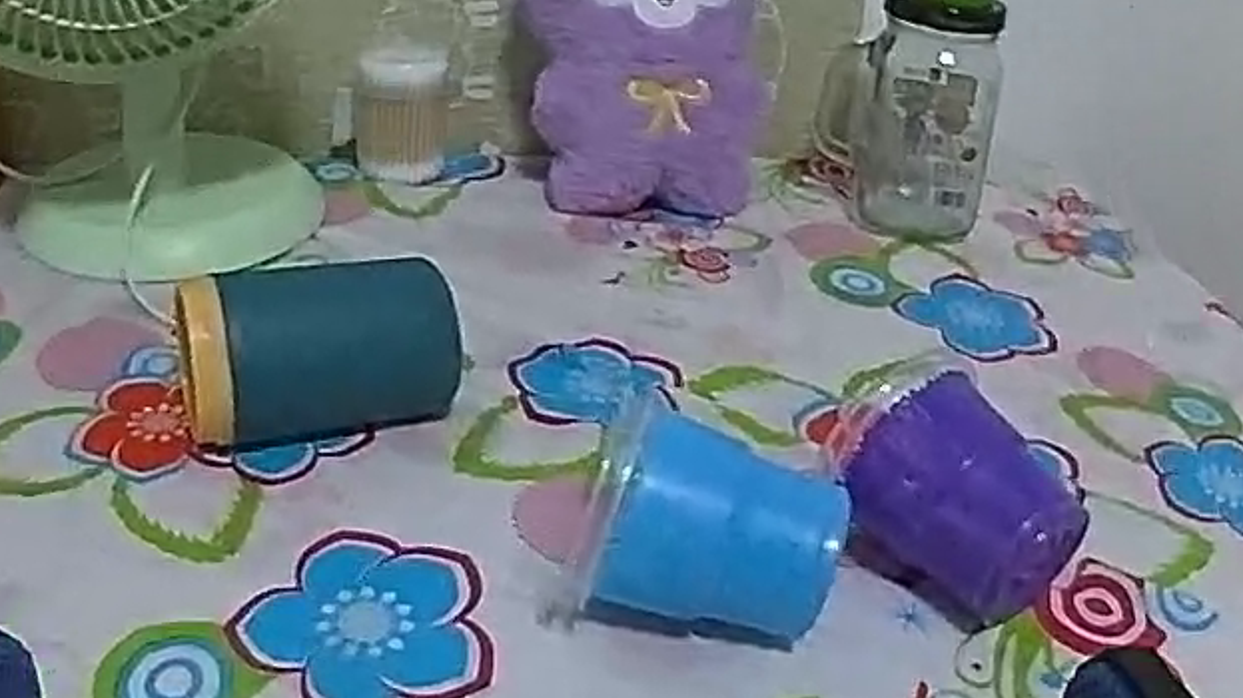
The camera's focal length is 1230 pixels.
### If a scanner moves across this frame right to left, which of the purple plush toy or the purple cup at pixel <970, 499> gets scanned earlier?
The purple cup

### First claim: the purple cup at pixel <970, 499> is closer to the camera than the purple plush toy. Second claim: the purple plush toy is closer to the camera than the purple cup at pixel <970, 499>. Which should be accepted, the second claim or the first claim?
The first claim

### Would it be correct to say the purple cup at pixel <970, 499> sits farther from the lens than the purple plush toy?
No

### If the purple plush toy were laid flat and centered on top of the dark teal cup at pixel <322, 349>, would it overhang the edges?
Yes

### Suppose the picture is drawn on a screen starting at its bottom row. Which shows up first, the dark teal cup at pixel <322, 349> or the purple plush toy?
The dark teal cup

### Is it a mistake to try to cover the purple plush toy with a cloth cut exactly to the outline of the blue cup at pixel <711, 539>?
Yes

